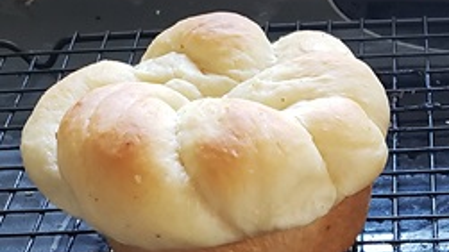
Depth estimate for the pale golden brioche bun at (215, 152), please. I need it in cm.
53.0
